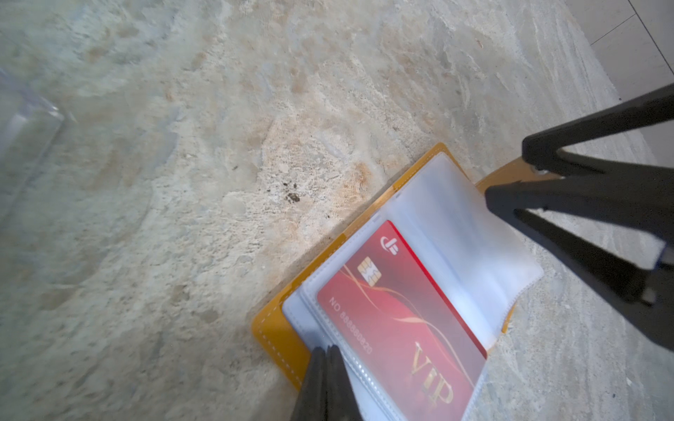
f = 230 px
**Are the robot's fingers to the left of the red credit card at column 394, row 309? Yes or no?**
yes

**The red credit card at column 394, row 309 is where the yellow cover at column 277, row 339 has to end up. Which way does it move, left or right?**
right

